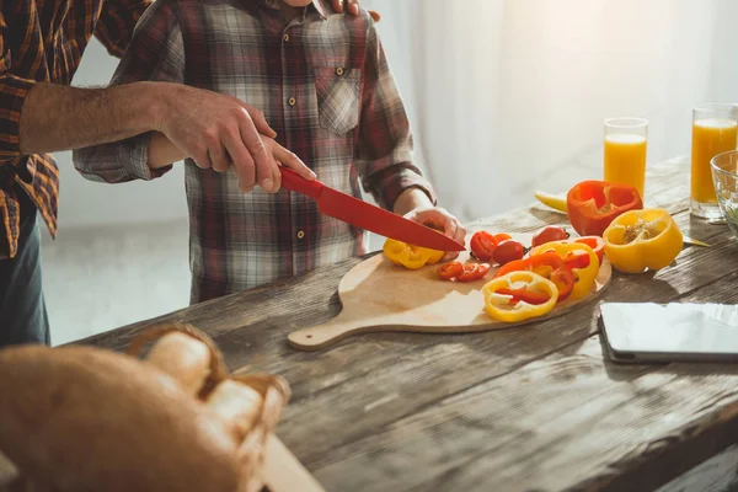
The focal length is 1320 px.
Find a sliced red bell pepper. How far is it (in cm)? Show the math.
Location: (599, 206)
Edge pixels: (568, 214), (637, 193)
Span in pixels = sqrt((637 - 568)^2 + (214 - 193)^2) = 72 px
Physical span: about 8.8 cm
Distance from the camera = focal length * physical span / span in pixels = 1320 * 8.8 / 72 = 161.3 cm
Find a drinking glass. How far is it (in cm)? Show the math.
Location: (626, 151)
Edge pixels: (624, 118), (641, 198)
Span in pixels = sqrt((641 - 624)^2 + (198 - 118)^2) = 82 px
Physical span: about 10.7 cm
Distance from the camera = focal length * physical span / span in pixels = 1320 * 10.7 / 82 = 172.2 cm
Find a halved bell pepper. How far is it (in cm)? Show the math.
Location: (642, 240)
Edge pixels: (605, 249), (680, 233)
Span in pixels = sqrt((680 - 605)^2 + (249 - 233)^2) = 77 px
Physical span: about 8.6 cm
Distance from the camera = focal length * physical span / span in pixels = 1320 * 8.6 / 77 = 147.4 cm
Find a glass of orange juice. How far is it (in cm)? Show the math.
Location: (707, 148)
Edge pixels: (700, 217), (717, 103)
Span in pixels = sqrt((717 - 700)^2 + (217 - 103)^2) = 115 px
Physical span: about 14.7 cm
Distance from the camera = focal length * physical span / span in pixels = 1320 * 14.7 / 115 = 168.7 cm
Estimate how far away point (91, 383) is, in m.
0.999
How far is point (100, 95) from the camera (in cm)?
148.1
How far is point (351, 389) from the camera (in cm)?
125.4
